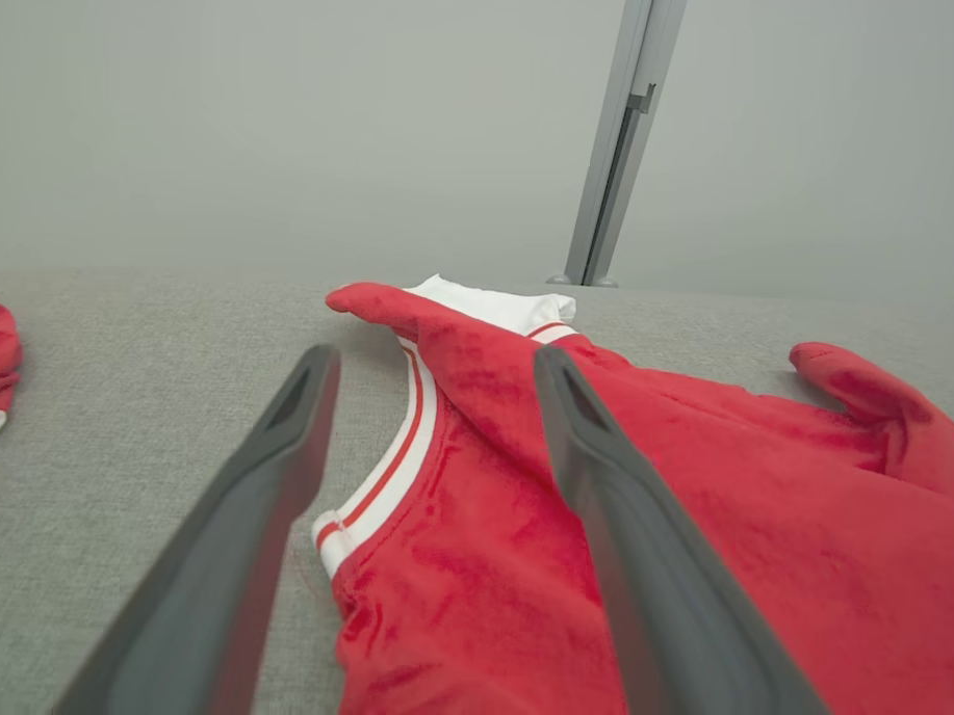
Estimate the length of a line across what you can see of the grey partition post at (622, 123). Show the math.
Physical size ≈ 6.5 cm
Opposite edges: (600, 118), (649, 131)
Apparent size = √((649 − 600)² + (131 − 118)²) = 51 px
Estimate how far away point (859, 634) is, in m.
0.163
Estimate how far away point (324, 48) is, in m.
0.571
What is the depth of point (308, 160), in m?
0.635
